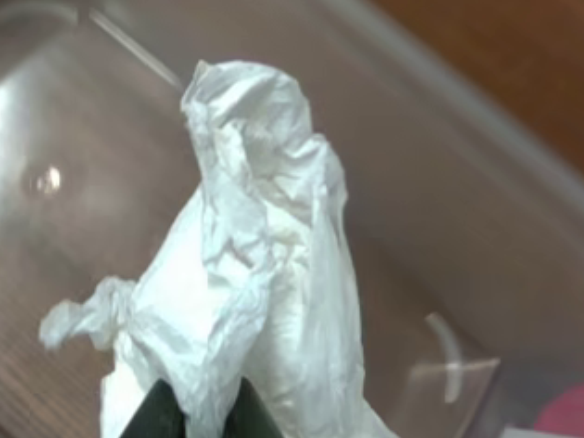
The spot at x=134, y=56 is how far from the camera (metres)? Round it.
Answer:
0.29 m.
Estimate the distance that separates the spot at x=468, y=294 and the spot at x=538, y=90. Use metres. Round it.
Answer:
0.15 m.
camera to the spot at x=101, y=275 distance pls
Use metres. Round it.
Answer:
0.25 m.
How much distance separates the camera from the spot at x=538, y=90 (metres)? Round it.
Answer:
0.37 m.
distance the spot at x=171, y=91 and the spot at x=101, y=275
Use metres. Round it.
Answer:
0.10 m.
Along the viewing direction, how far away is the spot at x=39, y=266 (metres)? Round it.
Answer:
0.24 m.
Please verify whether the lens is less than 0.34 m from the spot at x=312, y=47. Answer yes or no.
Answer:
Yes.
